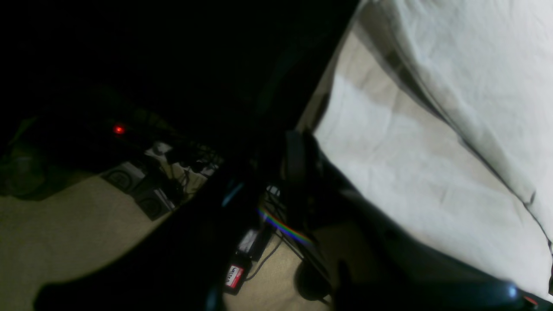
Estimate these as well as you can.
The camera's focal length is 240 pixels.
Estimate, in the real 3D scene, the distance from the spot at pixel (424, 225) to the spot at pixel (417, 72). Reply in plain English.
The spot at pixel (424, 225) and the spot at pixel (417, 72) sit about 4.8 inches from each other.
Where in the image can you see the shirt?
(432, 151)
